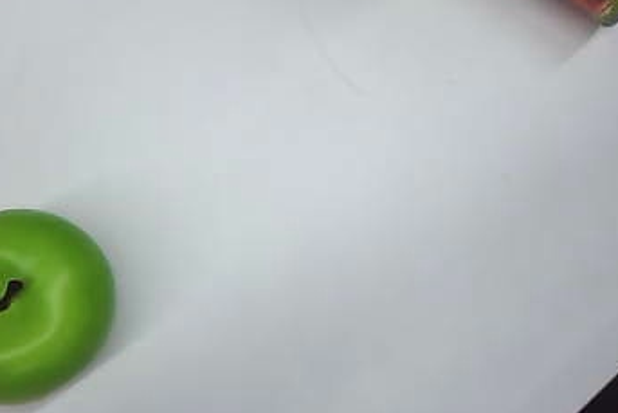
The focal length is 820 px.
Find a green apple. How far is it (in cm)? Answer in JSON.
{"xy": [13, 298], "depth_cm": 32.7}
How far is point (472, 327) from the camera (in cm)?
42.4
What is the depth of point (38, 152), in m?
0.41
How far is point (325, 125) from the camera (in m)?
0.44
